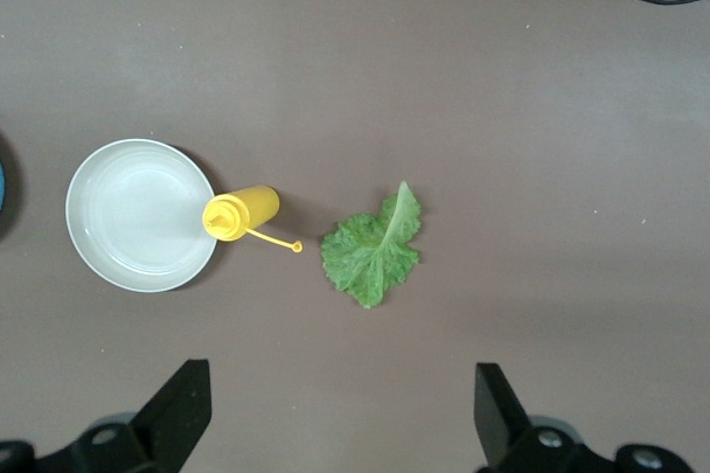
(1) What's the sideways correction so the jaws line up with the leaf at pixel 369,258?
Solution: 0.6 cm right
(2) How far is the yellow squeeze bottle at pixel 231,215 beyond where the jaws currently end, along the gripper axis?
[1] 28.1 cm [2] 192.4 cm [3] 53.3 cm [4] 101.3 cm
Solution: [1] 28.1 cm
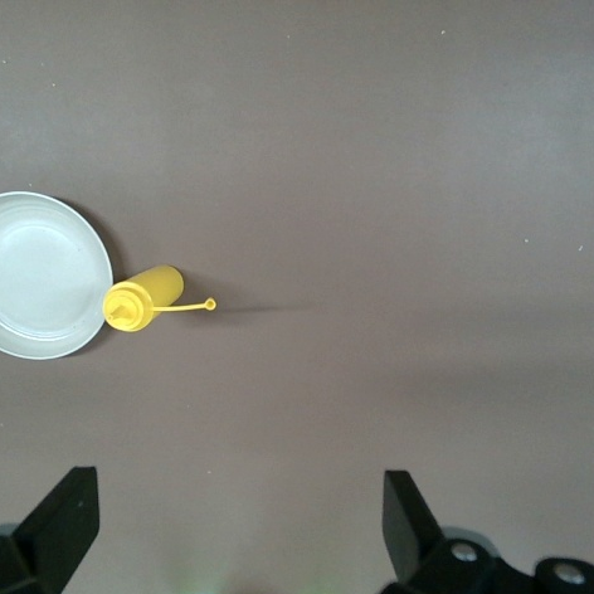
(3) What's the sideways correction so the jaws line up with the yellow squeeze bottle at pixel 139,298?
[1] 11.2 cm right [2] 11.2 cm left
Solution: [2] 11.2 cm left
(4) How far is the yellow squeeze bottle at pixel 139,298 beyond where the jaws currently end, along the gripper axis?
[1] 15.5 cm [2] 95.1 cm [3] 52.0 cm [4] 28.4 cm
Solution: [4] 28.4 cm
